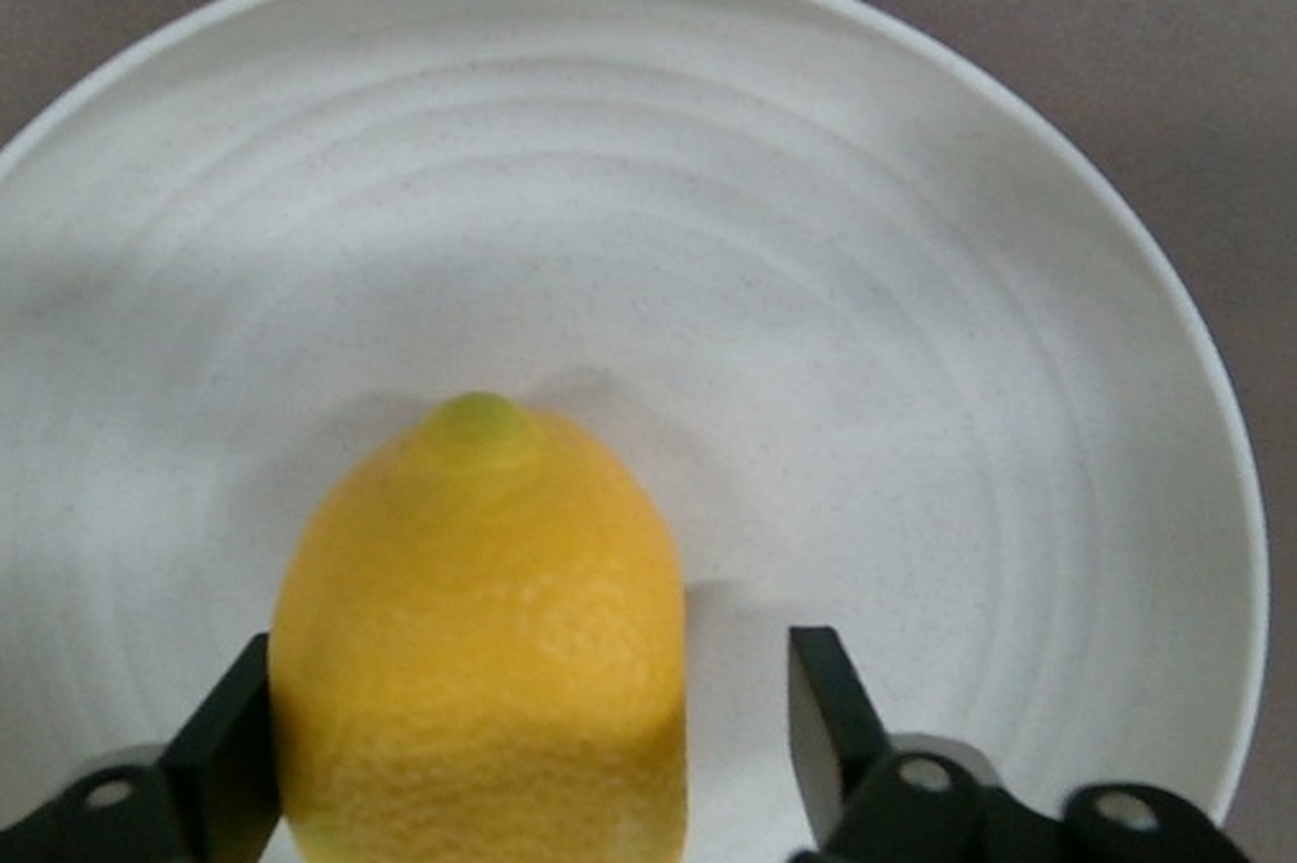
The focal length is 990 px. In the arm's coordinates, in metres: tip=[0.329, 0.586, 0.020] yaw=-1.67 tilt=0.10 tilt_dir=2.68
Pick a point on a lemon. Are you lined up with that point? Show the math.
Lemon: at (483, 654)
Going straight down, the gripper lands at: (546, 659)
Offset right in the picture: about -0.004 m
Offset up in the picture: about 0.023 m
Picture right, in the arm's axes = (cos(yaw), sin(yaw)) = (cos(-1.67), sin(-1.67)) = (-0.099, -0.995)
Picture up, in the arm's axes = (-sin(yaw), cos(yaw)) = (0.995, -0.099)
Move = offset right * picture right + offset up * picture up = -0.004 * (-0.099, -0.995) + 0.023 * (0.995, -0.099) = (0.023, 0.002) m
New position = tip + move = (0.329, 0.586) + (0.023, 0.002) = (0.352, 0.588) m
Distance to move = sqrt(0.023^2 + 0.002^2) = 0.023 m
Lined up (within 0.02 m)? 0.023 >= 0.02, so no
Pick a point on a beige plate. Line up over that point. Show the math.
Beige plate: at (938, 399)
Going straight down, the gripper lands at: (546, 659)
Offset right in the picture: about 0.065 m
Offset up in the picture: about 0.043 m
Picture right, in the arm's axes = (cos(yaw), sin(yaw)) = (cos(-1.67), sin(-1.67)) = (-0.099, -0.995)
Picture up, in the arm's axes = (-sin(yaw), cos(yaw)) = (0.995, -0.099)
Move = offset right * picture right + offset up * picture up = 0.065 * (-0.099, -0.995) + 0.043 * (0.995, -0.099) = (0.036, -0.069) m
New position = tip + move = (0.329, 0.586) + (0.036, -0.069) = (0.365, 0.517) m
Distance to move = sqrt(0.036^2 + (-0.069)^2) = 0.078 m
Lined up before the move (within 0.02 m)? 0.078 >= 0.02, so no
